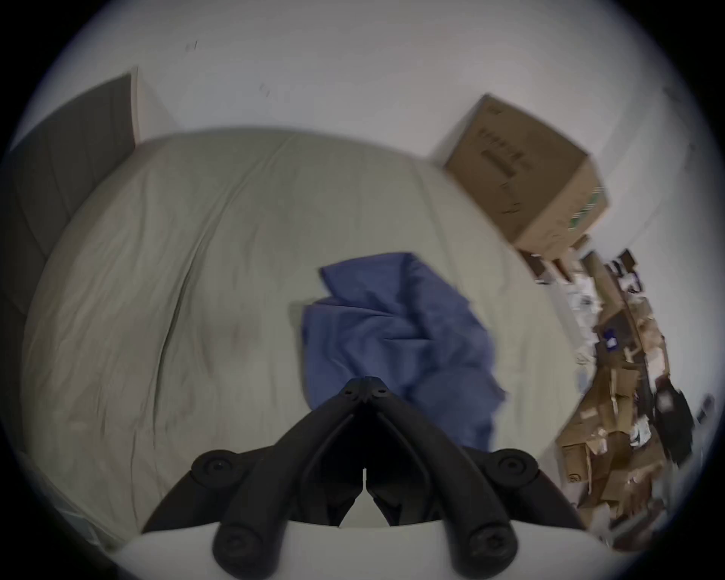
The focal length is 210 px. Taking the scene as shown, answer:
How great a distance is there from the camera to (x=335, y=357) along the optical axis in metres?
0.24

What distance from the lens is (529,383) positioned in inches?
14.68

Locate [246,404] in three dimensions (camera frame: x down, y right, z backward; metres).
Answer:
(0.120, -0.123, -0.186)

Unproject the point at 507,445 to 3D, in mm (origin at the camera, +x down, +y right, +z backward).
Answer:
(281, 264, -265)

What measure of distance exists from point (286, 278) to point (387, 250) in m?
0.19

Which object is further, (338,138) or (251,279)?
(338,138)

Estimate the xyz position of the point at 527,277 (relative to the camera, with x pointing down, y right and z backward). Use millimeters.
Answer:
(-51, 605, -641)

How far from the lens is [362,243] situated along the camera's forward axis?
0.38m

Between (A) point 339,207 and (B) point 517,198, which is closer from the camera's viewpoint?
(A) point 339,207

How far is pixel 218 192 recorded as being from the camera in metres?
0.32

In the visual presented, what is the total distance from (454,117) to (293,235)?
3.361 feet

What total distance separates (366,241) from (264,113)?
2.447 feet

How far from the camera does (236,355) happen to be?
208 mm

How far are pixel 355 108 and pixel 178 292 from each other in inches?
35.67

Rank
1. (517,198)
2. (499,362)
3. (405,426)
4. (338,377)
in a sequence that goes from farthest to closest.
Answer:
(517,198), (499,362), (338,377), (405,426)

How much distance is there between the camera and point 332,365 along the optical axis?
23.6cm

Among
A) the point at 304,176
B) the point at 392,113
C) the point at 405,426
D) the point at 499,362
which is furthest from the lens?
the point at 392,113

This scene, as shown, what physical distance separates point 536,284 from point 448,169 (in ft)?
2.22

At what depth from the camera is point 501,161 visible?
0.64 m

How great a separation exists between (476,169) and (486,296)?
0.66 m

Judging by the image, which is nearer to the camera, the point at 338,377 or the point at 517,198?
the point at 338,377

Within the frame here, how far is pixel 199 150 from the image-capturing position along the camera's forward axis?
371mm

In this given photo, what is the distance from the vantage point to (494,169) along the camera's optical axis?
674 millimetres
